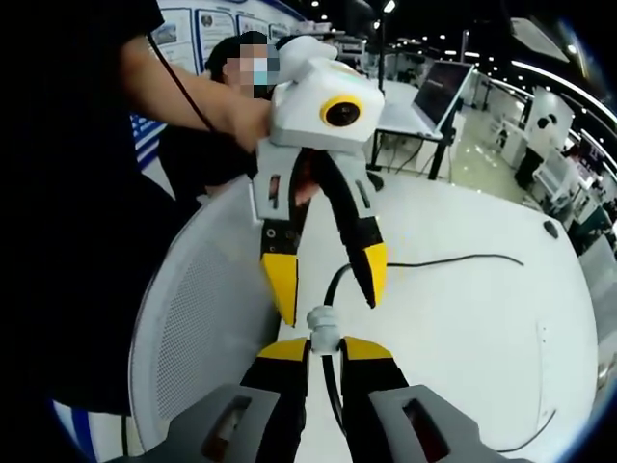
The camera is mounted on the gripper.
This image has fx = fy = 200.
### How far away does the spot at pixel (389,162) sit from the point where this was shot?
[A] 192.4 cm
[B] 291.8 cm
A

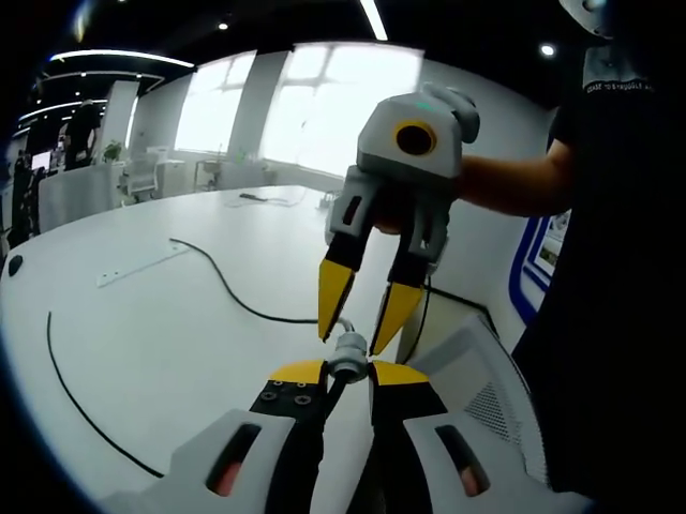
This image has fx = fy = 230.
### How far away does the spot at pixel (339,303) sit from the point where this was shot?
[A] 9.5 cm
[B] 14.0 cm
B

